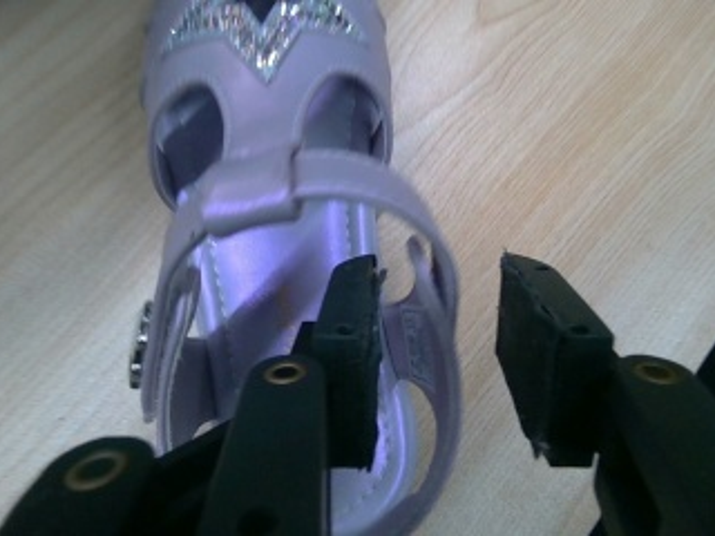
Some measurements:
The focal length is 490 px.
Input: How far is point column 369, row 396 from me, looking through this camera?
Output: Measured from the camera, point column 369, row 396 is 7.7 cm away.
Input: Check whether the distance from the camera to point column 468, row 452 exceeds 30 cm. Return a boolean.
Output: False
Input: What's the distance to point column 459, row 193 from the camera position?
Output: Point column 459, row 193 lies at roughly 16.0 cm from the camera.
